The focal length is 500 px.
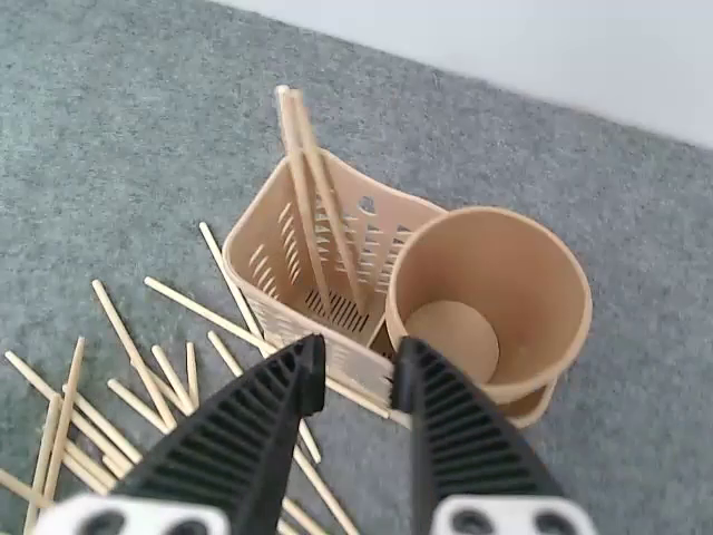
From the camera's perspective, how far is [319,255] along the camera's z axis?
1.035 feet

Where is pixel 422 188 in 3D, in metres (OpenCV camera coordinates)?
(0.046, -0.065, 0.411)

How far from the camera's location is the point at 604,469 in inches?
13.67

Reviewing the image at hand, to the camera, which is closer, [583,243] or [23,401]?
[23,401]

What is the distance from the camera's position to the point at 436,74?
0.453 metres

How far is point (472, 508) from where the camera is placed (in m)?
0.074

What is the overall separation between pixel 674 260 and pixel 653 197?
57 mm

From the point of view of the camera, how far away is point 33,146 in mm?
392

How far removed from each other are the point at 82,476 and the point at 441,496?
12.32 inches

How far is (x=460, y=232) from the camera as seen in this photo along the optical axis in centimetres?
21.2

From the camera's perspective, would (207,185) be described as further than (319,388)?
Yes

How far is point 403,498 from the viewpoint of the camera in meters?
0.330

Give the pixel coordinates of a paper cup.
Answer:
(490, 302)

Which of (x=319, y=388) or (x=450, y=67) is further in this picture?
(x=450, y=67)

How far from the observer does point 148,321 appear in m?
0.354

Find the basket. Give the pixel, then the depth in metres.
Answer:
[284,262], 0.289 metres

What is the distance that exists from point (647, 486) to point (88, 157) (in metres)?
0.476

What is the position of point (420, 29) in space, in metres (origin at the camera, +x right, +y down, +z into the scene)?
(0.045, -0.203, 0.428)

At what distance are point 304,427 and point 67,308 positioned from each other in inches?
7.30
